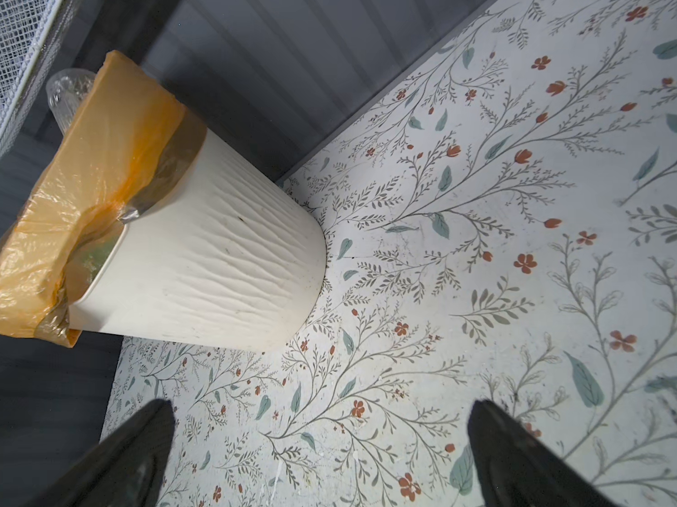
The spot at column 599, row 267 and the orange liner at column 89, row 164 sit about 15.0 inches from each other.
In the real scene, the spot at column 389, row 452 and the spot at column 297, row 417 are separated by 4.8 inches, point to point.
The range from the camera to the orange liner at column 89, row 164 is 7.9 inches.
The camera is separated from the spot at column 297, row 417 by 14.4 inches.
